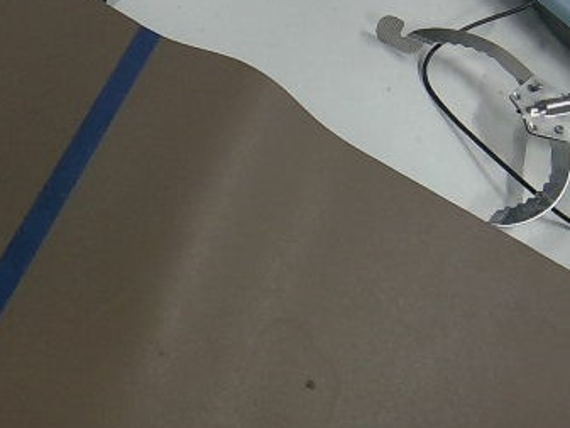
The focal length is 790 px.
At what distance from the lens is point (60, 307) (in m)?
0.27

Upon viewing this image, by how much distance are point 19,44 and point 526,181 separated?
1.222ft

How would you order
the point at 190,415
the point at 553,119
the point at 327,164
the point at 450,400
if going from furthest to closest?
the point at 553,119, the point at 327,164, the point at 450,400, the point at 190,415

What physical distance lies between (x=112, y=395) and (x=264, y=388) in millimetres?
59

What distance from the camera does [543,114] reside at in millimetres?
582

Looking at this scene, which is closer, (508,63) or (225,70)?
(225,70)

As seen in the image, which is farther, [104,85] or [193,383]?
[104,85]

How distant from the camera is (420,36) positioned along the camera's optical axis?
584mm

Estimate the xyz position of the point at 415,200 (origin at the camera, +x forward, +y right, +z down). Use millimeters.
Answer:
(369, 59, -6)

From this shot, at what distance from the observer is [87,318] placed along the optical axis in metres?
0.28

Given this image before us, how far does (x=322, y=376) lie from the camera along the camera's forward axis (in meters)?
0.31

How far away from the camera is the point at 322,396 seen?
0.30 meters

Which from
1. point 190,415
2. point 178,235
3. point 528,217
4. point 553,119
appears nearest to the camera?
point 190,415

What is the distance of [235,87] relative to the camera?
34.9 centimetres

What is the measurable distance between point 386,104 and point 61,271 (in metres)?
0.32

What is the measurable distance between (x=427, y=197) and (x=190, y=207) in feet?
0.39

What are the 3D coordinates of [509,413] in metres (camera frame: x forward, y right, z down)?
(0.339, 0.094, 0.084)

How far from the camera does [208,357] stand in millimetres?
290

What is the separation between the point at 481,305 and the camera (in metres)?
0.36

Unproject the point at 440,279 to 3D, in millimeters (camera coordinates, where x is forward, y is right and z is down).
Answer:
(355, 68, 29)

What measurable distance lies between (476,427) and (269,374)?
0.09 metres

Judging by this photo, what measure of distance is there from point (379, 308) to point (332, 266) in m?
0.03

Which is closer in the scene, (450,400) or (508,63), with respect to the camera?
(450,400)
